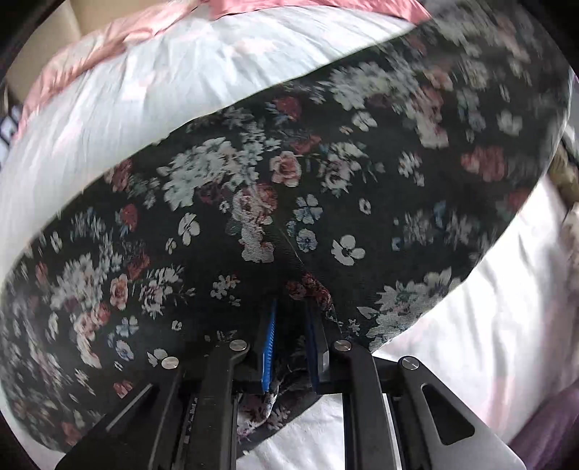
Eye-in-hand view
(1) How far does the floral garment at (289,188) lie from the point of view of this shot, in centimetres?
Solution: 12.1 cm.
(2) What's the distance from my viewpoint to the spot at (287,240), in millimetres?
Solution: I'd estimate 117 mm.
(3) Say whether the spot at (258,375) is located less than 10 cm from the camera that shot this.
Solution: Yes.
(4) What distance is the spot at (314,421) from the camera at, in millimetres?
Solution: Looks like 111 mm.
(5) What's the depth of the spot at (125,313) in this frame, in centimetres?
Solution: Roughly 10.9 cm.
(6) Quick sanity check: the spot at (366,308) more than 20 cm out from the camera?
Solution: No.
